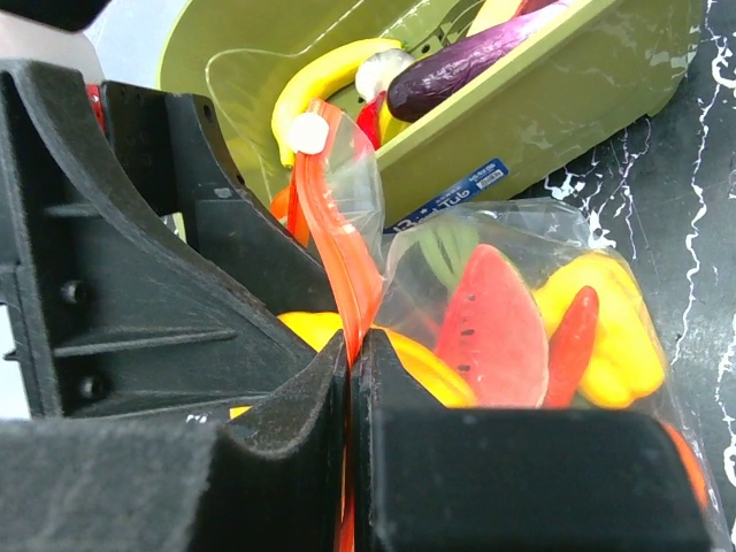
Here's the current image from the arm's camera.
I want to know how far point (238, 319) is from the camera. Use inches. about 5.9 inches
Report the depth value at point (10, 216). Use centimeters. about 13.6 centimeters
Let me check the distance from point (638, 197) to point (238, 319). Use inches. about 12.3 inches
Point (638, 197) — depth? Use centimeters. about 34.7 centimeters
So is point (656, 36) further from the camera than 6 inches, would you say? yes
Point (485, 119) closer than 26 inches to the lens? yes
